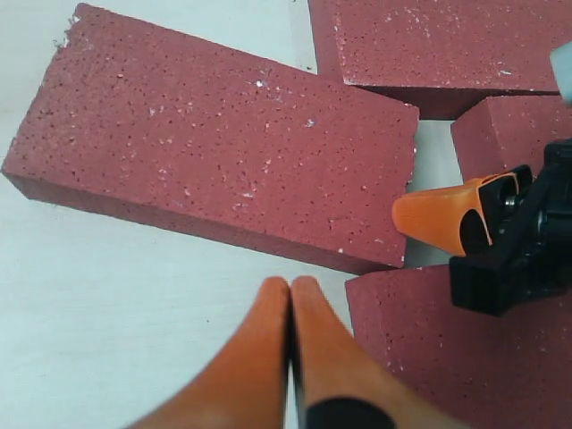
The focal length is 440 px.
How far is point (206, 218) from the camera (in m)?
0.252
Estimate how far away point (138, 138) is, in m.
0.257
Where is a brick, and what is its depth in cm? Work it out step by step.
Location: (159, 127)
Endpoints: (36, 96), (405, 182)
Size in pixels = sqrt((405 - 36)^2 + (182 - 96)^2) = 379 px
Real size ≈ 22.7 cm
Distance from the camera = focal length * real size / size in pixels = 440 * 22.7 / 379 = 26.4 cm
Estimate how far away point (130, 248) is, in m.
0.285
